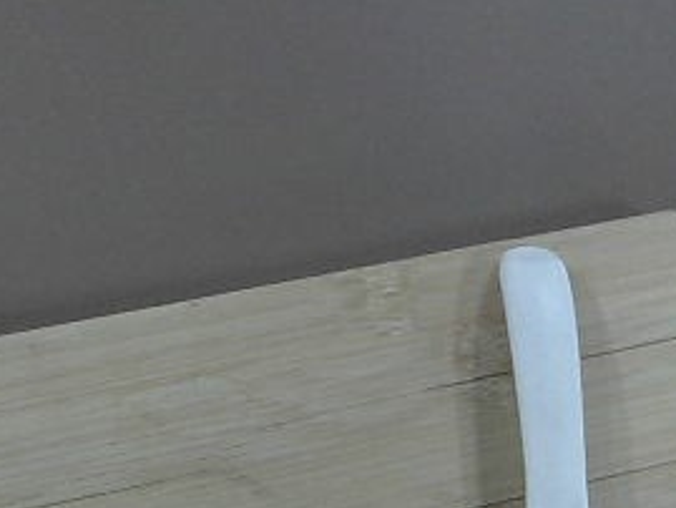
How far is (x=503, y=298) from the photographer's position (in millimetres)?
288

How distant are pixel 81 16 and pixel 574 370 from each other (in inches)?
6.24

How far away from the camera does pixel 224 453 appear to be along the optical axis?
0.923 ft

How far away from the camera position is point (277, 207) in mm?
311

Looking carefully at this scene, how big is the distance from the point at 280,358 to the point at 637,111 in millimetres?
124

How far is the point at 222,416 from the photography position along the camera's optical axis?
0.28m

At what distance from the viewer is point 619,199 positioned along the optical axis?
0.32m

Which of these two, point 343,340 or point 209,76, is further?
point 209,76

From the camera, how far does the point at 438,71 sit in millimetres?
323

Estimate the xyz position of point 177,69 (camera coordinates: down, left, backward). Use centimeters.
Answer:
(-4.9, 4.2, -31.6)

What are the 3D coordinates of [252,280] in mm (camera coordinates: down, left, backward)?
(7, 22, -306)

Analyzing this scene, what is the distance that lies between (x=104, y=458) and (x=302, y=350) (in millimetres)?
53

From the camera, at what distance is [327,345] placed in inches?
11.39

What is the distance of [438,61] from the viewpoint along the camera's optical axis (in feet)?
1.06

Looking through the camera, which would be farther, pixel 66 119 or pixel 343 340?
pixel 66 119

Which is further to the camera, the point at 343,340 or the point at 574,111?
the point at 574,111

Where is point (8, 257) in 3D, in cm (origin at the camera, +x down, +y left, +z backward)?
(0.1, 8.2, -30.1)

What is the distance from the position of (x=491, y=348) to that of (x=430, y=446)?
29mm

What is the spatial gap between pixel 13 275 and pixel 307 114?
3.40 inches

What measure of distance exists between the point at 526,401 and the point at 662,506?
0.154ft

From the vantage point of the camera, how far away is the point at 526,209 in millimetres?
317
